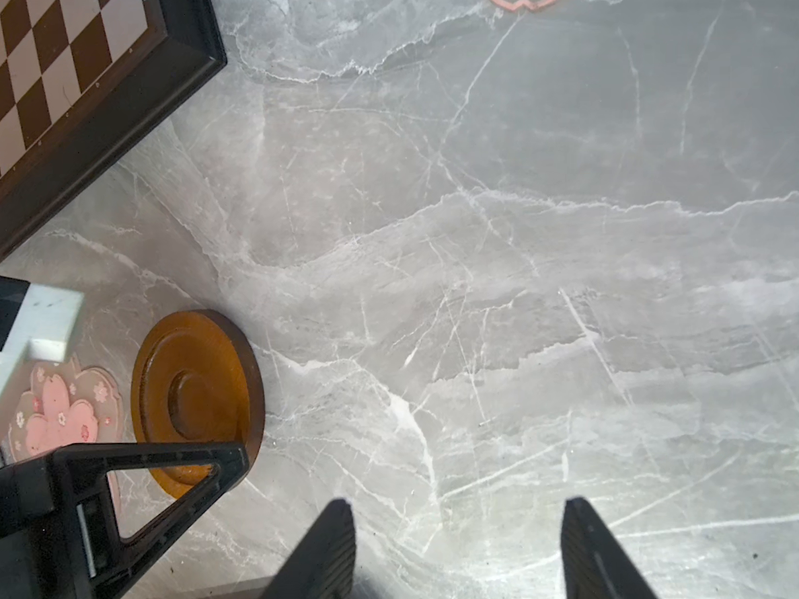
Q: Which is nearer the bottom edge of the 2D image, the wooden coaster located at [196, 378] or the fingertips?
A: the fingertips
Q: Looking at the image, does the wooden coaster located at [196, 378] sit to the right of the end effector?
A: no
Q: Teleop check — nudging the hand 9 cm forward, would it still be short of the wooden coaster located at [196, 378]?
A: yes
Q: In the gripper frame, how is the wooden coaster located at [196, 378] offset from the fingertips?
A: left 15.8 cm, down 9.8 cm and forward 16.1 cm
